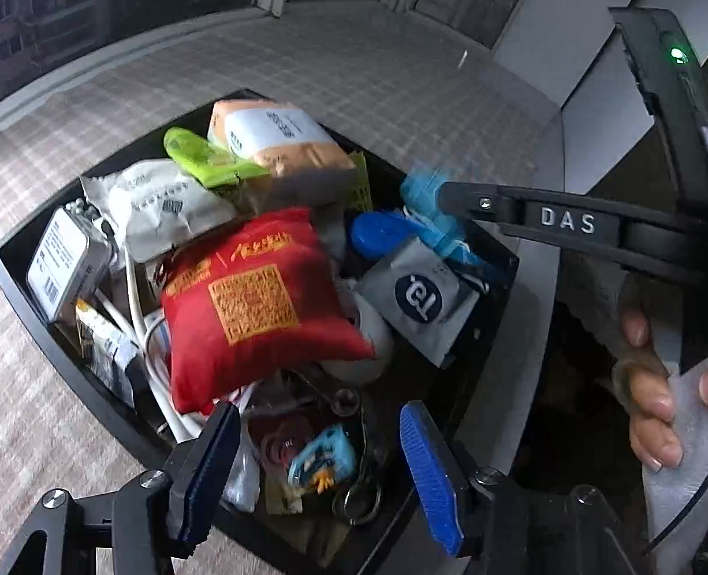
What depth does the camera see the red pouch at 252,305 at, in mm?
161 mm or so.
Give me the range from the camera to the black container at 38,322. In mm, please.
Around 157 mm.
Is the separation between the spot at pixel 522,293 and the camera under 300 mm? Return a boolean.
False
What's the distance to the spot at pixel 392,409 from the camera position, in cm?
That's 24 cm.
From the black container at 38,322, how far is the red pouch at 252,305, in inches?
About 6 in apart.
